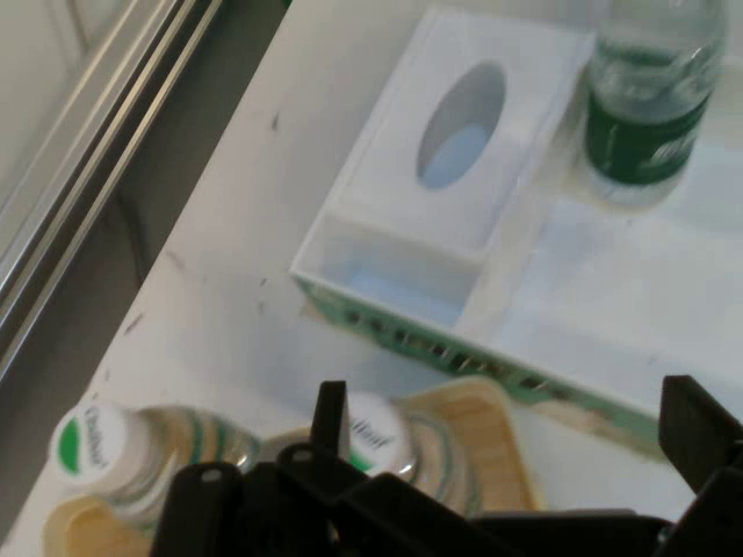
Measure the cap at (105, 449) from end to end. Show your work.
Real size ≈ 3.6 cm
Opposite edges: (55, 431), (147, 465)
Size in pixels = √((147 − 55)² + (465 − 431)²) = 98 px
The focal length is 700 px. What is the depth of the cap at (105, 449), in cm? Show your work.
Depth = focal length × real size / size in pixels = 700 × 3.6 / 98 = 25.7 cm
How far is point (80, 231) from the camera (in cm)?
62.8
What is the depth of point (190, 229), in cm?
53.2
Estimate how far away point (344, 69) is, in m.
0.554
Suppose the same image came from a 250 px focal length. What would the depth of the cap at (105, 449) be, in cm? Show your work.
Depth = focal length × real size / size in pixels = 250 × 3.6 / 98 = 9.2 cm
